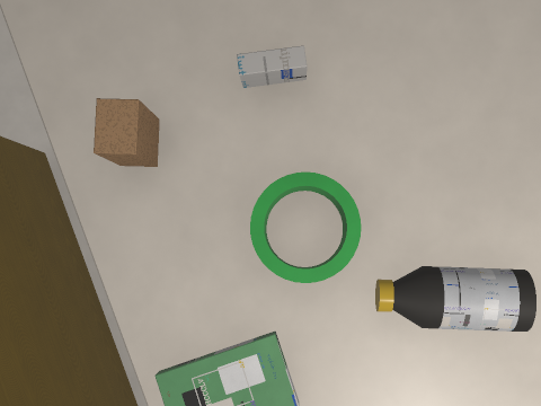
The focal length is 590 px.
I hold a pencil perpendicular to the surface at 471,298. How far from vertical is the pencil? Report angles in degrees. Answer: 5
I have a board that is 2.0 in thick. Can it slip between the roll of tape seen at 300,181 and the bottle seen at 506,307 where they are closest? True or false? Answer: False.
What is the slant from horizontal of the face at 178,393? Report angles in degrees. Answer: 0
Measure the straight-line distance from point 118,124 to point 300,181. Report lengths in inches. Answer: 6.6
